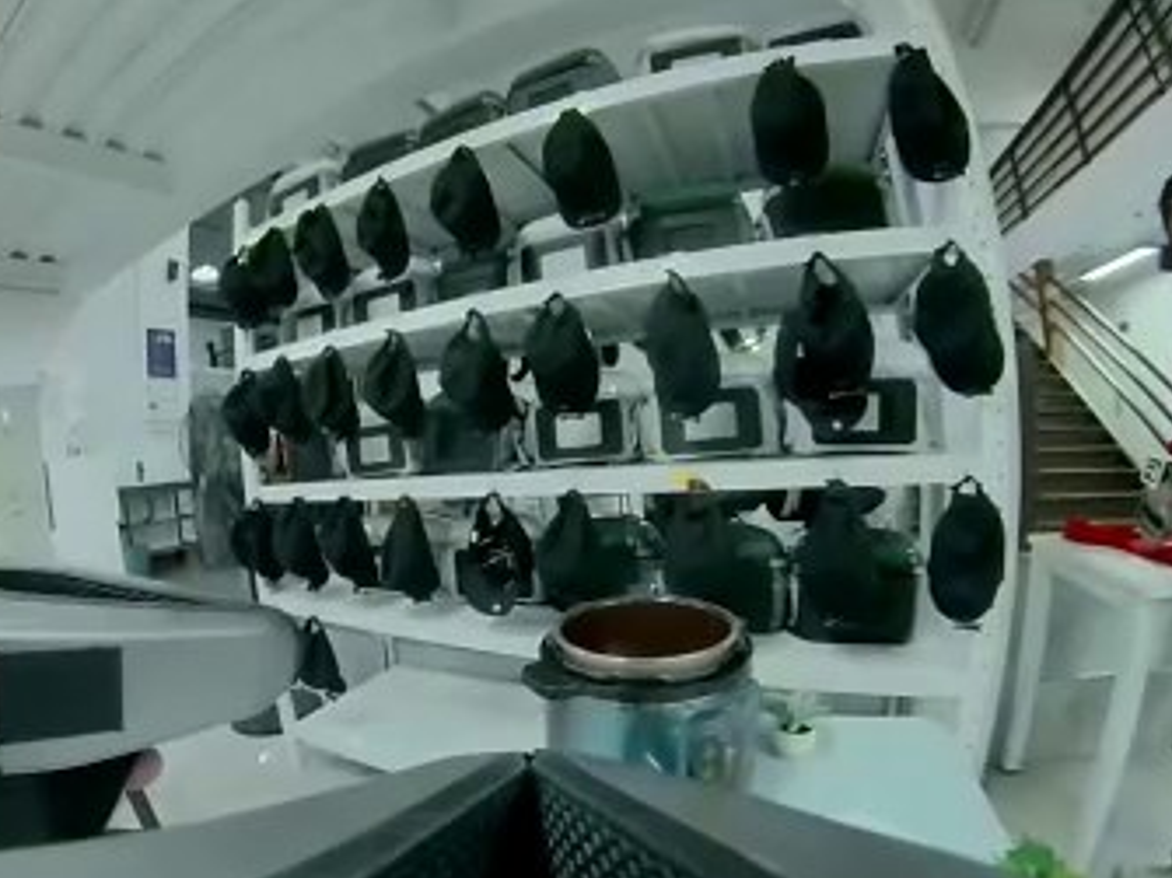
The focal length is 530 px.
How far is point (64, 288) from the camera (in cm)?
324.0
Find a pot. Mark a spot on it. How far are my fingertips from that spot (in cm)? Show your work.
Where the fingertips would meet: at (496, 743), depth ≈ 10.7 cm
Pot: at (641, 680), depth ≈ 50.8 cm
Forward = object depth - fingertip depth = 50.8 - 10.7 = 40.1 cm
Right of the fingertips ≈ 12.0 cm
Down from the fingertips ≈ 13.3 cm
Straight-line distance = √(forward² + right² + down²) = √(40.1² + 12.0² + 13.3²) = 43.9 cm
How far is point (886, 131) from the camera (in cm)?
103.8
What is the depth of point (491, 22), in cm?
155.2
